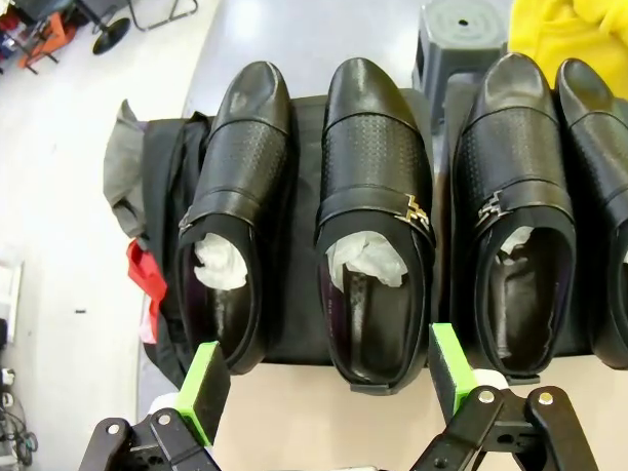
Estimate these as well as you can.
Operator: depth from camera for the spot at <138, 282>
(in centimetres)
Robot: The camera is 83.7 centimetres from the spot at <138, 282>.
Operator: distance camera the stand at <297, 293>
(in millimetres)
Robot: Roughly 341 millimetres from the viewpoint.
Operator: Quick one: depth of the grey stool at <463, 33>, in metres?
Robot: Looks like 1.005 metres.
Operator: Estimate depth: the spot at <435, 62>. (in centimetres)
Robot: Around 107.0 centimetres.
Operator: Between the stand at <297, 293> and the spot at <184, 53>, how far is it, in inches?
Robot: 80.2 inches
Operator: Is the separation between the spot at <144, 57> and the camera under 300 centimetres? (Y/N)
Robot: Y.
